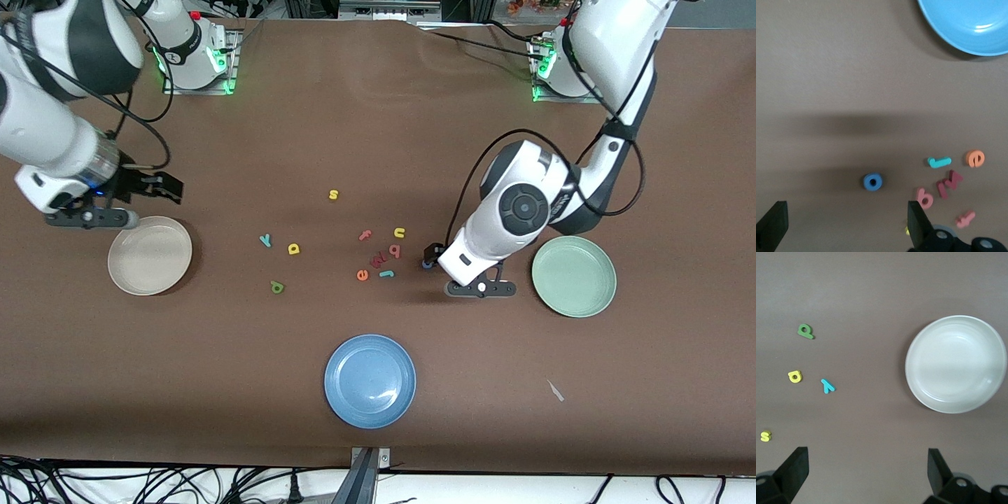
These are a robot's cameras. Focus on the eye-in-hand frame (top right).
| lateral and vertical TCP move to the blue plate at (975, 25) | Right 0.16 m, then up 0.19 m. |
| the blue plate at (975, 25) ahead of fingertips along the gripper's pointing direction | 0.12 m. |
